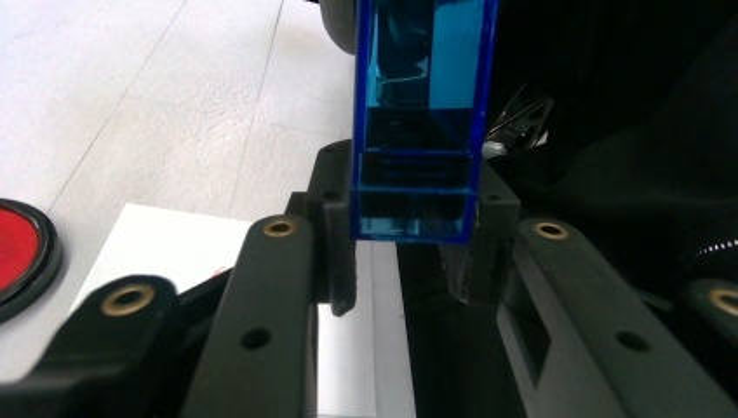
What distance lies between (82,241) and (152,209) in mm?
37

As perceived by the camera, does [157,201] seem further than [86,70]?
No

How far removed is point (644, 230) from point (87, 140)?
0.38 m

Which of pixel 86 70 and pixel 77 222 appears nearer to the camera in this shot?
pixel 77 222

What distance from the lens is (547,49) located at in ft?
1.14

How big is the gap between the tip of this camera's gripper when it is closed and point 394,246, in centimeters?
15.2

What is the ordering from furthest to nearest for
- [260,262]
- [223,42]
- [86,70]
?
[223,42] → [86,70] → [260,262]

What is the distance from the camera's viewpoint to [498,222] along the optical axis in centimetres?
8.8

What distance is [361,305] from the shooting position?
220 millimetres

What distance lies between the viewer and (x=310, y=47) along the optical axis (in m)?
0.39

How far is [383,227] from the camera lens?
0.304ft

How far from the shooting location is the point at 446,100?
8.7 cm

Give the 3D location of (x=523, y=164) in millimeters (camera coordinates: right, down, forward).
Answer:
(164, -48, 402)

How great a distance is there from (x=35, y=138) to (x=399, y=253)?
239 millimetres

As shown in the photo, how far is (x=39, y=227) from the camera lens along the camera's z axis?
0.18 metres

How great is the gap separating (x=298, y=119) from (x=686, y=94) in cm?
29.0

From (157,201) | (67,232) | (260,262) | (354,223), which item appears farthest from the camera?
(157,201)

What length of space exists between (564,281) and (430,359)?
166 millimetres

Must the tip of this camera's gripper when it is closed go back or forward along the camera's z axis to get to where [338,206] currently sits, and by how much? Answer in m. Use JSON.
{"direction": "back", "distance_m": 0.022}

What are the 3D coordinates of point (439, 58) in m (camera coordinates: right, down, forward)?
(0.016, -0.034, 0.085)

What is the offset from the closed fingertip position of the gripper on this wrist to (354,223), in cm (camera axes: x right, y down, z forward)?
(-0.8, 0.8, -1.7)

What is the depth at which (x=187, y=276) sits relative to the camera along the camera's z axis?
0.20 meters

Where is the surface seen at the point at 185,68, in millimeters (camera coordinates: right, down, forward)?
(-153, -117, 313)

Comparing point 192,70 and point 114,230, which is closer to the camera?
point 114,230

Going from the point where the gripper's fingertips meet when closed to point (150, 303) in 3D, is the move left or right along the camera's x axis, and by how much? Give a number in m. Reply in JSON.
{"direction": "left", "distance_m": 0.040}

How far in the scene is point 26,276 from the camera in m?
0.17

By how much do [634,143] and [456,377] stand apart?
236 mm
